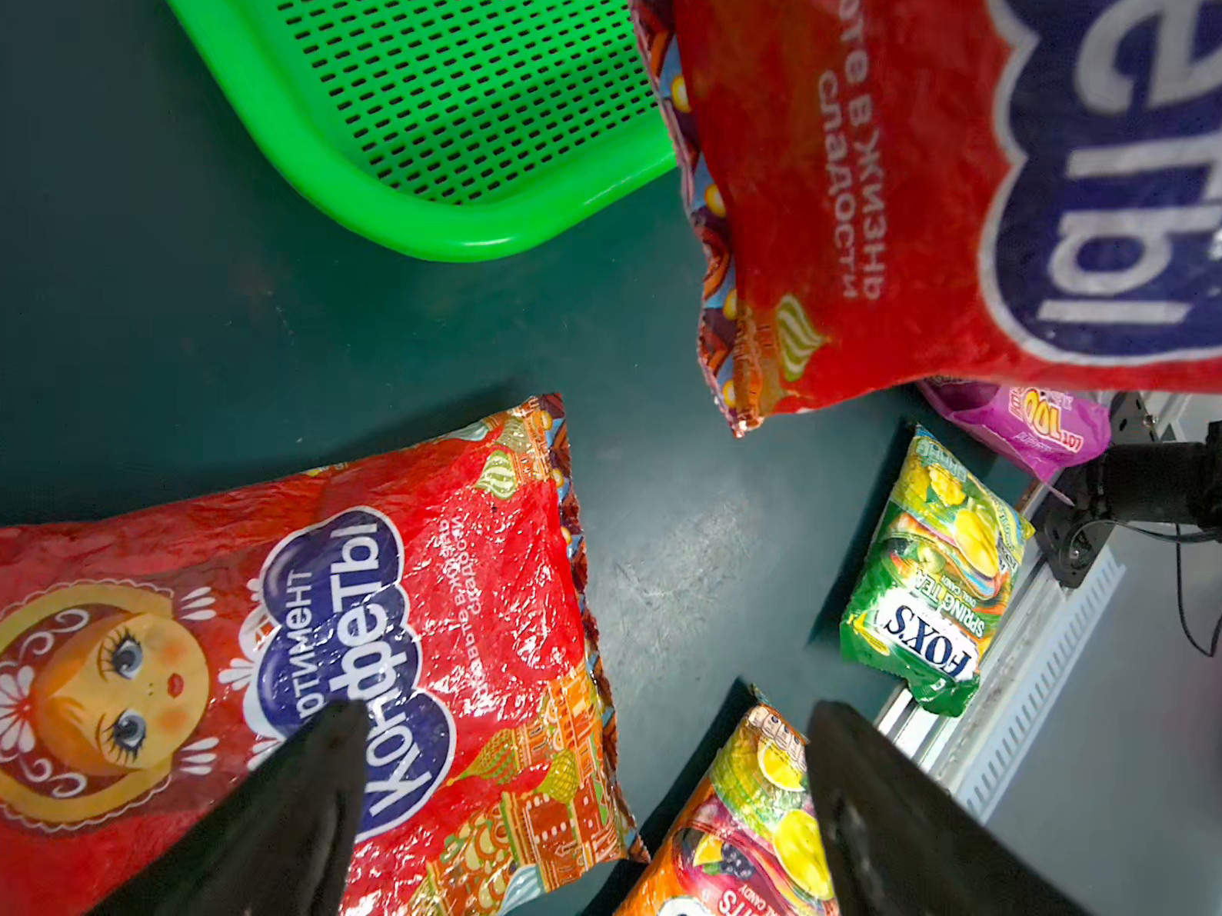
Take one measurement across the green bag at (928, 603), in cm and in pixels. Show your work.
True size ≈ 13.9 cm
Opposite edges: (901, 676), (976, 478)
Size in the image = sqrt((976 - 901)^2 + (676 - 478)^2) = 212 px
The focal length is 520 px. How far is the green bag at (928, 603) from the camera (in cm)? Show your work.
Distance from the camera = focal length * true size / size in the image = 520 * 13.9 / 212 = 34.1 cm
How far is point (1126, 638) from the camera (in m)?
0.470
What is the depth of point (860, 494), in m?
0.360
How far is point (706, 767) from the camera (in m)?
0.302
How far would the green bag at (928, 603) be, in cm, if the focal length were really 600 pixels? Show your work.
Distance from the camera = focal length * true size / size in the image = 600 * 13.9 / 212 = 39.3 cm
